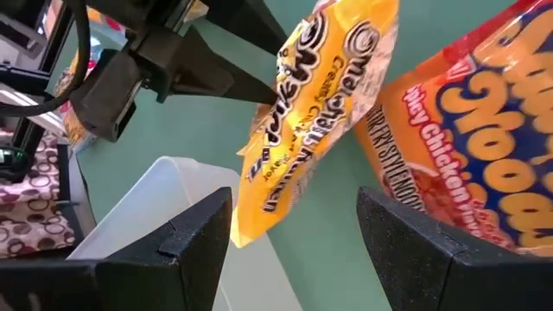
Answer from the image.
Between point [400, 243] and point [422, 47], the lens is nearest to point [400, 243].
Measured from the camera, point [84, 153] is 42.4 centimeters away.
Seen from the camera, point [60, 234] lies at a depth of 221.4 centimeters.
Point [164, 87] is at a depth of 17.1 centimeters.
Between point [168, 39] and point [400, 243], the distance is 15.1 centimeters.
